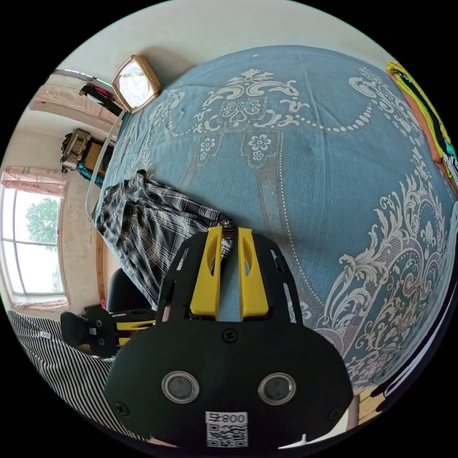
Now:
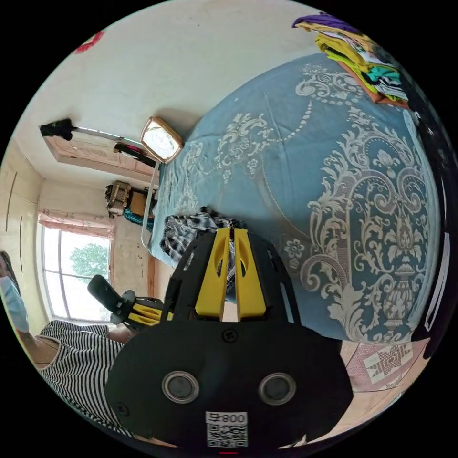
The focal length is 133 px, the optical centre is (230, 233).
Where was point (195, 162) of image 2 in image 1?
[165, 116]
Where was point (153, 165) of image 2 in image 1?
[117, 114]
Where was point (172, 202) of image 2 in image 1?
[123, 165]
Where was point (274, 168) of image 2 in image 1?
[301, 168]
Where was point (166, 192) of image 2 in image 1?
[122, 149]
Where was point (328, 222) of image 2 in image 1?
[354, 292]
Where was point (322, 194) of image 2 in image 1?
[363, 251]
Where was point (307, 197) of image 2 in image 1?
[343, 246]
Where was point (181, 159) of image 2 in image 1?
[150, 109]
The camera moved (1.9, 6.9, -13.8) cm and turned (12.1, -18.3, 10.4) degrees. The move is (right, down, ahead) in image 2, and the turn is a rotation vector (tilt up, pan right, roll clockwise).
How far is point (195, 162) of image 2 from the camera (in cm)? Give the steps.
Match in image 1: (165, 116)
Lens distortion: too large to triangulate
Depth by eye: about 53.6 cm
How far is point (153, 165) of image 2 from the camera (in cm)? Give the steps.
Match in image 1: (117, 114)
Lens distortion: too large to triangulate
Depth by eye: about 97.1 cm
